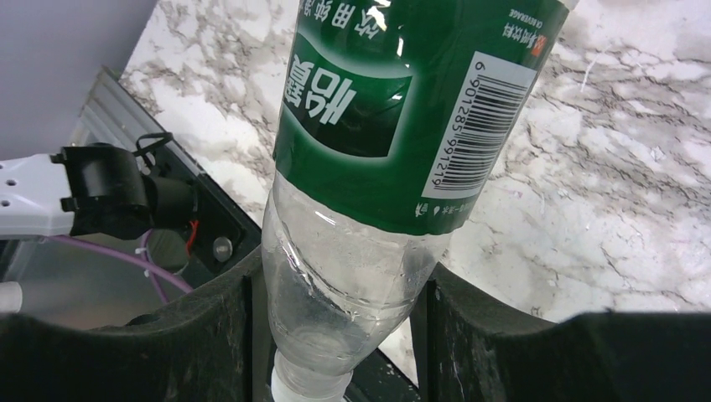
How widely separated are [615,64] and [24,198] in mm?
489

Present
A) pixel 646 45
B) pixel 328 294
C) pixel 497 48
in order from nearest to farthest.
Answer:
pixel 497 48, pixel 328 294, pixel 646 45

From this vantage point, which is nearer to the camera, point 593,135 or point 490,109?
point 490,109

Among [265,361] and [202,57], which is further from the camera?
[202,57]

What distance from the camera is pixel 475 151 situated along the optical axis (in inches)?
3.07

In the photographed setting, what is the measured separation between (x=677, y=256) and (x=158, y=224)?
479 mm

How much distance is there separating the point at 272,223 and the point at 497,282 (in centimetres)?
26.3

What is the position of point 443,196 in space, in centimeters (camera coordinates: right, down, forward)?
(1.9, -0.2, 8.1)

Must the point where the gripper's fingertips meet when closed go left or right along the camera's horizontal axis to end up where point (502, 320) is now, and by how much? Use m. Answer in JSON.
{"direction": "right", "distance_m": 0.035}

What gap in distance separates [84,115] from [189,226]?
1.042 feet

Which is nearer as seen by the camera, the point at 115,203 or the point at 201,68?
the point at 115,203

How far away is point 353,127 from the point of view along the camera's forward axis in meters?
0.075

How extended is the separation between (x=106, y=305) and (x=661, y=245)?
0.667 metres

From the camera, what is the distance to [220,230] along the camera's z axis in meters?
0.436

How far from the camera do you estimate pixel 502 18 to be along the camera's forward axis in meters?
0.065

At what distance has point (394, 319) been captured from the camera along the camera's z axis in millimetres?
102

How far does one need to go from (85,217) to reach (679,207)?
48.5 centimetres

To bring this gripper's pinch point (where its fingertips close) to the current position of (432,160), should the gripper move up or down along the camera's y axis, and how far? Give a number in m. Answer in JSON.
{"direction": "up", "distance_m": 0.027}

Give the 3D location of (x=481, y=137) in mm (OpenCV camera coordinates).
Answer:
(26, -14, 77)

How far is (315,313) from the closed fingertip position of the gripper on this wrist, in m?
0.051

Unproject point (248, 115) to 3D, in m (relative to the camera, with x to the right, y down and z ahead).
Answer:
(-0.132, -0.105, 0.436)

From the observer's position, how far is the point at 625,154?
10.87 inches

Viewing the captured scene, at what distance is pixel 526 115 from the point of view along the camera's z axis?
30.7 centimetres

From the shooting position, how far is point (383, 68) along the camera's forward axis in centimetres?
6.9

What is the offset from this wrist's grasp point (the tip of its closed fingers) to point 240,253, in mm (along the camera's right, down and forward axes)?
(-131, 40, 275)

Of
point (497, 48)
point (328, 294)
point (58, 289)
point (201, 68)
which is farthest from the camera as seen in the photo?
point (58, 289)

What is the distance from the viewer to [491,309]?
0.257ft
